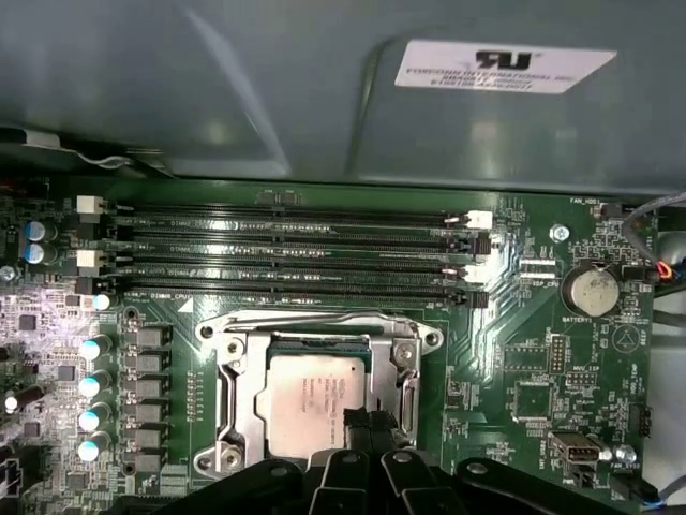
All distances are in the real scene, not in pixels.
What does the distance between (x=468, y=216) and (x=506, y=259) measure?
3.0 centimetres

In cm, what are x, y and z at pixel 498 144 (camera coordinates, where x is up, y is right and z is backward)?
(3.1, 4.1, -11.1)

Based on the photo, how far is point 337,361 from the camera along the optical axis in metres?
0.170

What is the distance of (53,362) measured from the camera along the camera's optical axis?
0.575 ft

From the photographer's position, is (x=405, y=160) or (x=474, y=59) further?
(x=405, y=160)

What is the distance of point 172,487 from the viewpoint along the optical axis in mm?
179

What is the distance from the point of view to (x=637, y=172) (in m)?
0.140

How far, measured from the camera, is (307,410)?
0.171 meters

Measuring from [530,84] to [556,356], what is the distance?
0.470 feet

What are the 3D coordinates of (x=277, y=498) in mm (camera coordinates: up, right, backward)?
(-54, -15, -96)

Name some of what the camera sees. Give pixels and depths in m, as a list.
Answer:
- coin battery [592,291]: 0.174 m
- cpu cover [323,327]: 0.176 m

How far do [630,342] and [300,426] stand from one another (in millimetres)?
145

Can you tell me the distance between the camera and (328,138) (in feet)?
0.368

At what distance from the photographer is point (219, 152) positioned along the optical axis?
151 mm

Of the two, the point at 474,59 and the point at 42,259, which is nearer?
the point at 474,59

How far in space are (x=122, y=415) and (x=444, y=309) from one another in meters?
0.143

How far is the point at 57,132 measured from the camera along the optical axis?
129 millimetres
